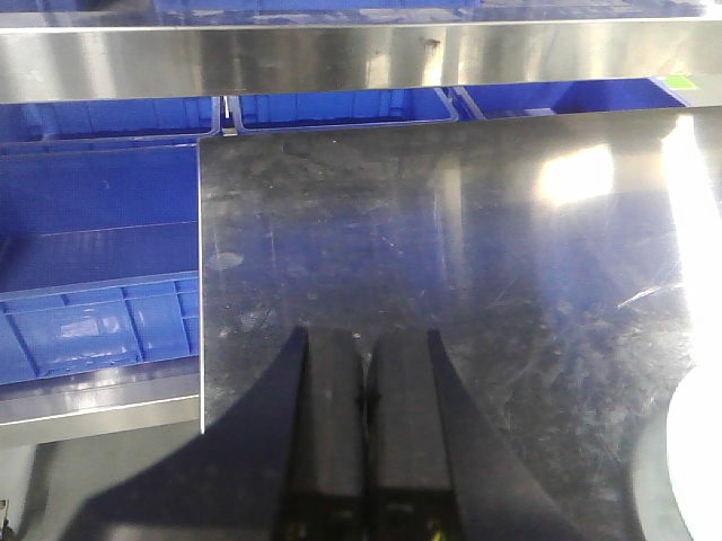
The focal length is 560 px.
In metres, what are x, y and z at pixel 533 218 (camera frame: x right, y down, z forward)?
(0.150, -0.023, 0.452)

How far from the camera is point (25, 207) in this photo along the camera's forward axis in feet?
3.08

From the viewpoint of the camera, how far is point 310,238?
0.41m

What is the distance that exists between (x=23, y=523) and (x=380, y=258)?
1.04m

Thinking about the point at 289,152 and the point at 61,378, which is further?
the point at 61,378

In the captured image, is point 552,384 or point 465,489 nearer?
point 465,489

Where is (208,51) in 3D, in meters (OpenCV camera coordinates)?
(-0.103, -0.144, 0.413)

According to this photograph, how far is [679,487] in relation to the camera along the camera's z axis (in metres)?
0.29

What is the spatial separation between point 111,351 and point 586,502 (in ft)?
2.13

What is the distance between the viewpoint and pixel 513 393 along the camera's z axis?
1.072ft

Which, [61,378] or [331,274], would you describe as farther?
[61,378]

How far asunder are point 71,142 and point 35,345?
35.7 centimetres

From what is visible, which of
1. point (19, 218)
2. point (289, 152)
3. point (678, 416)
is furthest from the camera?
point (19, 218)

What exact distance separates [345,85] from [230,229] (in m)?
0.15

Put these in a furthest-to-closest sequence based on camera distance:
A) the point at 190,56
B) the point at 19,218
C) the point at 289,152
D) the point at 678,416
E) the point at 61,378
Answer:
the point at 19,218
the point at 61,378
the point at 289,152
the point at 190,56
the point at 678,416

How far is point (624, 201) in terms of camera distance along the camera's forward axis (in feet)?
1.57

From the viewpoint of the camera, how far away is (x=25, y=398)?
2.456 feet

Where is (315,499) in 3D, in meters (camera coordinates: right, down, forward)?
(-0.005, 0.036, 0.079)

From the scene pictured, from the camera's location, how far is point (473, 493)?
7.2 cm

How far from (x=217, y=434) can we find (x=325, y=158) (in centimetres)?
41.6

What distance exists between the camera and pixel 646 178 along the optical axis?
0.51 m

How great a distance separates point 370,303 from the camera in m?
0.37

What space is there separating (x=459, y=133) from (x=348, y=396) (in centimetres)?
46.7
